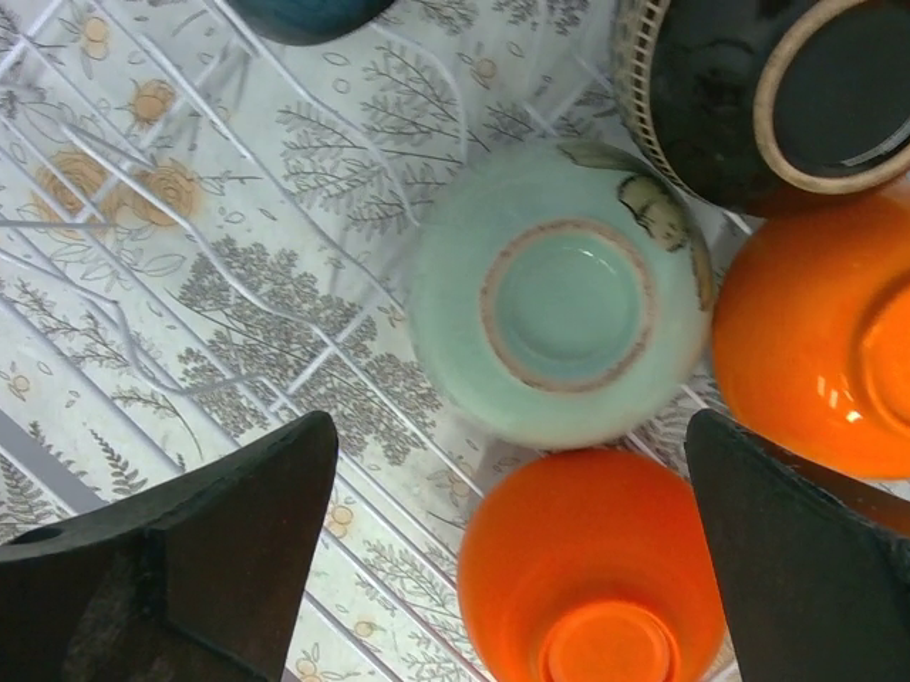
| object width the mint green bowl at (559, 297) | 9.9 cm |
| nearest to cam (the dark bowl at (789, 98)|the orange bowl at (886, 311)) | the dark bowl |
